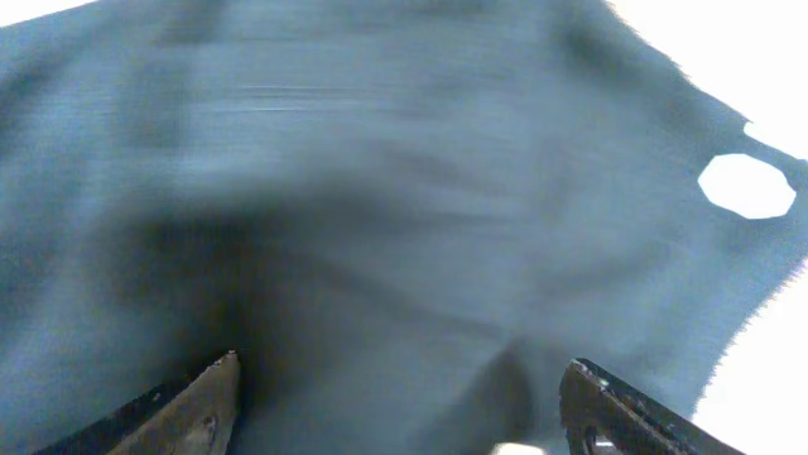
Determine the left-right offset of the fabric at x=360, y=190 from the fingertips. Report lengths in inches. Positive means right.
-0.5
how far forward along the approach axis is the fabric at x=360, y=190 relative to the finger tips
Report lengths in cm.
4.8
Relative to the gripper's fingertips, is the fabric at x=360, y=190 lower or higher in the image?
higher
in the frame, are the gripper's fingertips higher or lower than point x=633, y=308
lower
